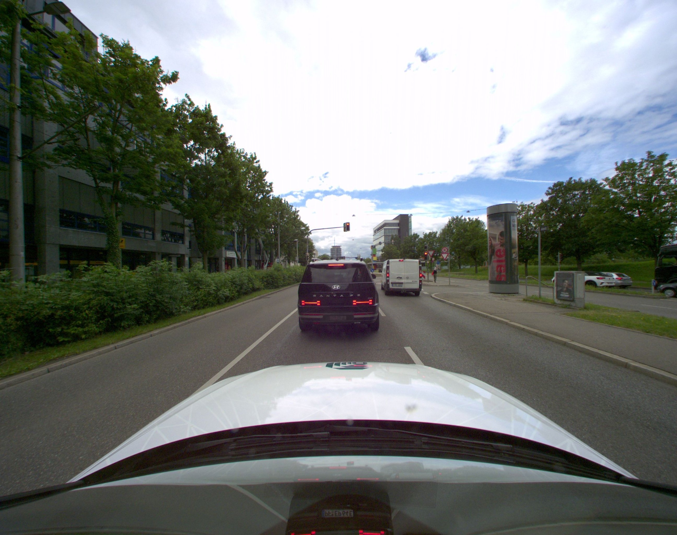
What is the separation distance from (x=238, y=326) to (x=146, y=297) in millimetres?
2695

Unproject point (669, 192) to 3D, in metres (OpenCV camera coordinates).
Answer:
(25.48, -5.66, 19.79)

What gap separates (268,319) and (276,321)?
1.77 ft

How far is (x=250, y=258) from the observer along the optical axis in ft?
141

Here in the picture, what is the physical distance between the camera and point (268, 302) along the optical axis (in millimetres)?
12180

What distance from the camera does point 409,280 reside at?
1297cm

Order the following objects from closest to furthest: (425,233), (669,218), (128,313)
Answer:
(128,313), (669,218), (425,233)

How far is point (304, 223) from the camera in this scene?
59406 millimetres

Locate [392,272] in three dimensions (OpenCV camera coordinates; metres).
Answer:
(2.57, 0.35, 13.10)

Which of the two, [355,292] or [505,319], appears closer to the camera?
[355,292]

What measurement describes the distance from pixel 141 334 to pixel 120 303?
92 cm

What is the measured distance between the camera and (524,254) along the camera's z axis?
34202 mm

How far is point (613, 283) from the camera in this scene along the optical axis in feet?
68.1

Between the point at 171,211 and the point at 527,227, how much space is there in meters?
42.4

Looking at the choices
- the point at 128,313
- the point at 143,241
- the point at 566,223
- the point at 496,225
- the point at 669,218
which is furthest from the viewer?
the point at 566,223

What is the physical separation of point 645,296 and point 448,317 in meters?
18.9

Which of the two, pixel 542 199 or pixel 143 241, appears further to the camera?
pixel 542 199

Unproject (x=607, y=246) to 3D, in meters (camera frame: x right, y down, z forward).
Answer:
(30.64, -2.21, 29.36)

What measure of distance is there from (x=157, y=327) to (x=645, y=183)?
114 ft

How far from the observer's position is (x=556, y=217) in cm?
3257

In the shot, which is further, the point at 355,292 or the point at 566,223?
the point at 566,223

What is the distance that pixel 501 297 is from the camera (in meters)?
11.8

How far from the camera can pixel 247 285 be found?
43.6 ft
